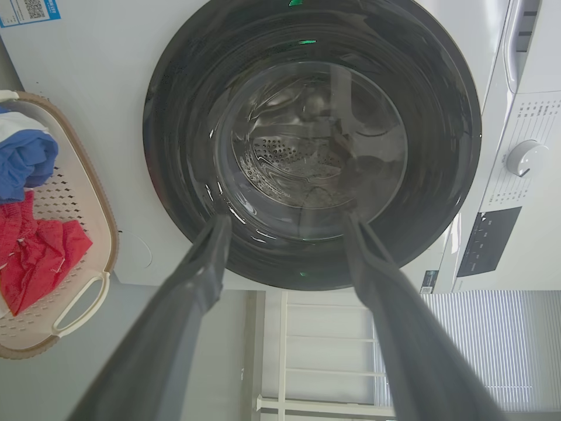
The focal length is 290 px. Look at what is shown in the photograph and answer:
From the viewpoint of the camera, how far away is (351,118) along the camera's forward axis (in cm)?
43.8

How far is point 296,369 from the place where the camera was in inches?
83.09

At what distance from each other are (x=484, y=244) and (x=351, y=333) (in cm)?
181.9

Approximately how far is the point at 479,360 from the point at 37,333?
2.538 meters

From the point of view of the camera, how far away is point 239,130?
19.03 inches

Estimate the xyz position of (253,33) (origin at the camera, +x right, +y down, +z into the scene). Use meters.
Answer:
(-0.034, -0.219, 0.347)

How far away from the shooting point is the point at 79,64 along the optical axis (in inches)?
16.83

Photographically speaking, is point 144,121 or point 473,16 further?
point 144,121

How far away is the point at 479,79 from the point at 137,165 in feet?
1.788

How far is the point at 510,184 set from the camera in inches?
17.44

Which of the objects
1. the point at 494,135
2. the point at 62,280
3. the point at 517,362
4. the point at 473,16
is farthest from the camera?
the point at 517,362

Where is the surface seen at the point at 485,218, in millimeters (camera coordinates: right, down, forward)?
(361, 16, 480)

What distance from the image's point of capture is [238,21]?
339 millimetres

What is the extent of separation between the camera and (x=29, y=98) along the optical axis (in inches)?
13.87

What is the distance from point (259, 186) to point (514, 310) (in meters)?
2.402

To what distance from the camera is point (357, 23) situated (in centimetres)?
32.4

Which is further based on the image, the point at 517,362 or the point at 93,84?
the point at 517,362

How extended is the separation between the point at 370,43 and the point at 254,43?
0.144m

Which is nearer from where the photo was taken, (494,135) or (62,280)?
(494,135)

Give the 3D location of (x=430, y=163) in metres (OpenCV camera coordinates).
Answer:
(0.220, -0.069, 0.406)

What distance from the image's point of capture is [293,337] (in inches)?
85.00

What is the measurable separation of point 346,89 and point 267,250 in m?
0.308

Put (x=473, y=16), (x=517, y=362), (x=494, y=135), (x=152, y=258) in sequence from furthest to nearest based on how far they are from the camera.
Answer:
(x=517, y=362)
(x=152, y=258)
(x=494, y=135)
(x=473, y=16)
